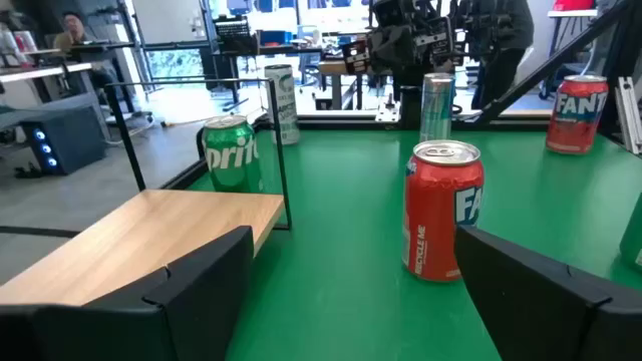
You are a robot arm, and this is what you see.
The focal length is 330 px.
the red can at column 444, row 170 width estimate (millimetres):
65
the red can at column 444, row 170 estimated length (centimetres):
13.3
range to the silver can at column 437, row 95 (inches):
22.2
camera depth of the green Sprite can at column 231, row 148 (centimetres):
41.2
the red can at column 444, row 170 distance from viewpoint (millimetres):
274
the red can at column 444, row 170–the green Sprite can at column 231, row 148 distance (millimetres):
261
